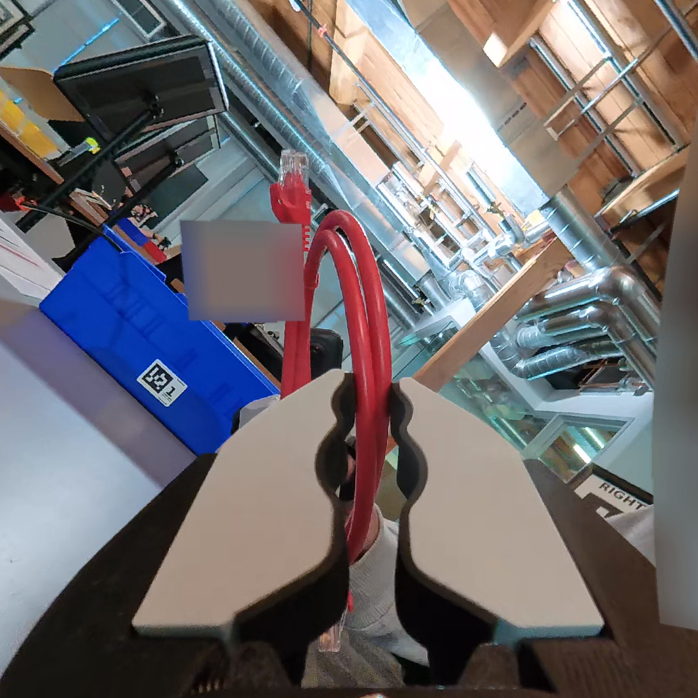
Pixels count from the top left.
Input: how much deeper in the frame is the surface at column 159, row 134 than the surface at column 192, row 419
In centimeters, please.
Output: About 89.6 cm
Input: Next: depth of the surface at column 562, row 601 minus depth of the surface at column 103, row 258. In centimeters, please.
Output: About -41.8 cm
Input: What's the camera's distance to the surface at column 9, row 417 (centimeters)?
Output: About 26.8 cm
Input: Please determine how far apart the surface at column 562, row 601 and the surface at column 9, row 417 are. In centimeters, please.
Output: About 30.1 cm
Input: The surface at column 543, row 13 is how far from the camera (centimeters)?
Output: About 286.4 cm
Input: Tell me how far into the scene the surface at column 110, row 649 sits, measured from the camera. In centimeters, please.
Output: About 5.8 cm
